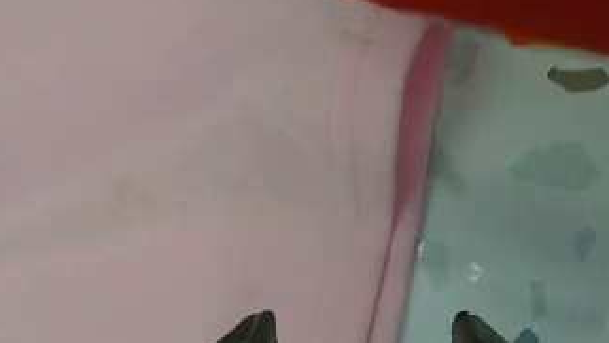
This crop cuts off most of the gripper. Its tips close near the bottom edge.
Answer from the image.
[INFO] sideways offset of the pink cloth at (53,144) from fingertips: left 0.094 meters
